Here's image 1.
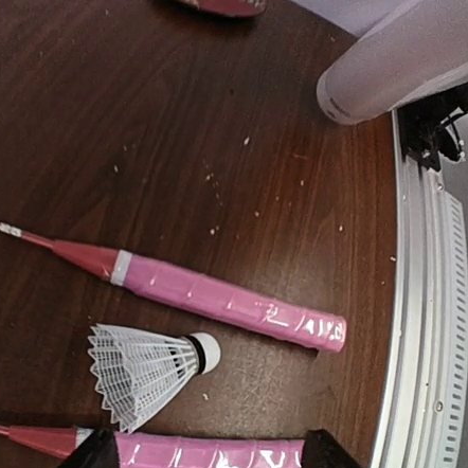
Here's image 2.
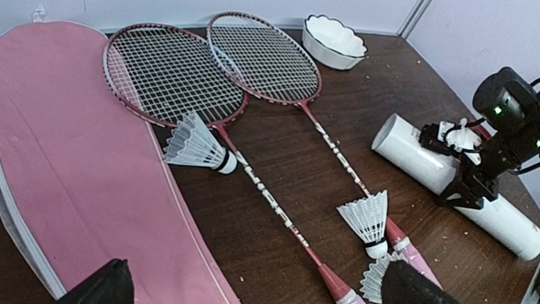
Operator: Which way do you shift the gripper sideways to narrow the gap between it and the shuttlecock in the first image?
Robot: left
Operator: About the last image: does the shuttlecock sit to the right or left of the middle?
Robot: right
